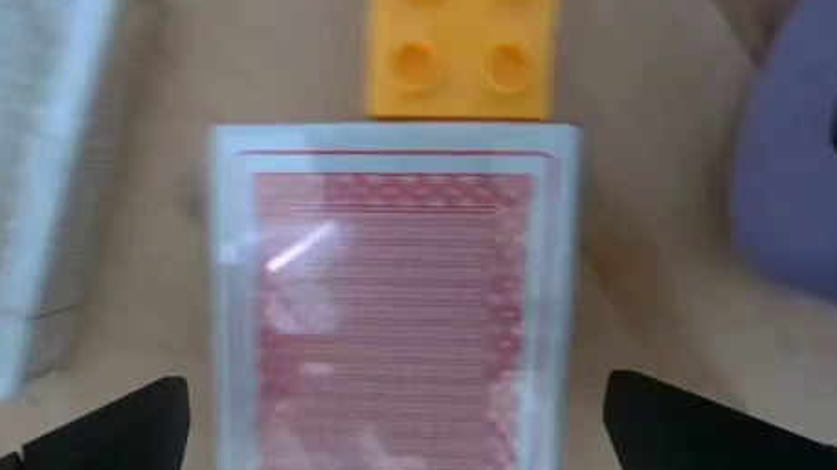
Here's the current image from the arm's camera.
From the viewpoint of this photo, the red-backed card case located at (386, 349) is 0.114 meters away.
The side offset from the fingertips to the yellow brick works out to 0.011 meters right.
The left-right offset of the red-backed card case with respect to the end effector is 0.001 meters left.
Looking through the wrist camera, the vertical separation between the gripper's forward line and the red-backed card case is 0.005 meters up.
Measured along the approach axis, the fingertips are short of the yellow brick by 0.014 meters.
The gripper's vertical error to the yellow brick, expressed in its own frame, is 0.061 meters up.
